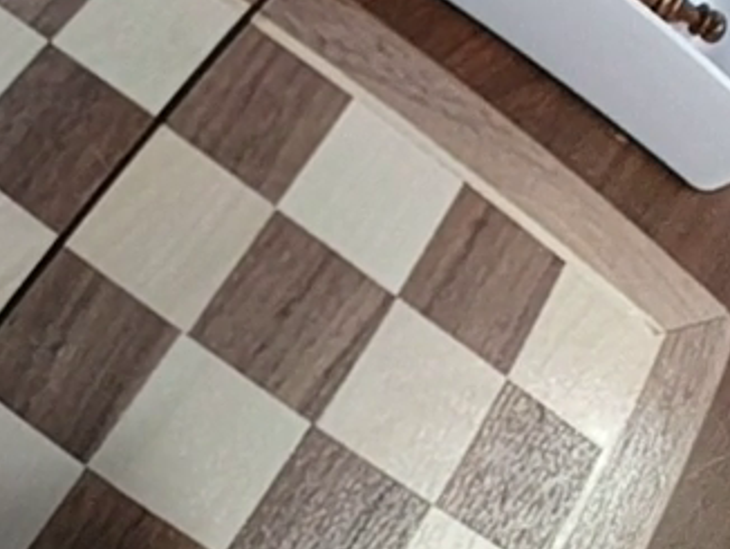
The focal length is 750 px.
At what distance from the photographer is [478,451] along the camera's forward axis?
0.498 feet

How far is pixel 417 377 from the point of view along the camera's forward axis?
0.150 meters

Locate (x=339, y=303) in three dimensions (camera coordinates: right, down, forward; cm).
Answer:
(-0.5, 0.6, 14.8)

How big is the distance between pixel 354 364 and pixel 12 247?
69mm

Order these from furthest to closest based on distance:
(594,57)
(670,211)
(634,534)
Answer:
(670,211), (594,57), (634,534)

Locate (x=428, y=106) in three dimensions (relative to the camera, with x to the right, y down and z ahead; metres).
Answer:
(0.014, -0.037, 0.163)

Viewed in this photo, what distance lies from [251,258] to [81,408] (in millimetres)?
43

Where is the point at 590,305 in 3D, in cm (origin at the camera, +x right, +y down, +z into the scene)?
(5.1, 0.7, 16.7)

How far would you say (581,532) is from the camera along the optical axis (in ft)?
0.514

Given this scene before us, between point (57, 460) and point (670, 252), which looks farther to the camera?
point (670, 252)

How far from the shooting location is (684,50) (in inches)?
6.85

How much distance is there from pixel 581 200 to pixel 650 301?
30 mm

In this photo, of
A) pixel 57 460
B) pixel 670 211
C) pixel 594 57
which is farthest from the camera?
pixel 670 211

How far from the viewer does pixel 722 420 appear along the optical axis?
0.677 feet

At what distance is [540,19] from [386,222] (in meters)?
0.080

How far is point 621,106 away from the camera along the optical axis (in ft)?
0.666

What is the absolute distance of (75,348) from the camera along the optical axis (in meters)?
0.129

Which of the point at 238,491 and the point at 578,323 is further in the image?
the point at 578,323

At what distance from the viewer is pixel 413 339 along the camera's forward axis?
0.496 ft

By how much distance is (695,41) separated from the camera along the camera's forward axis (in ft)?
0.742

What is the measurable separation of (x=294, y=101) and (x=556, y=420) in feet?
0.288

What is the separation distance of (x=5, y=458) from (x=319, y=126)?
0.090 metres
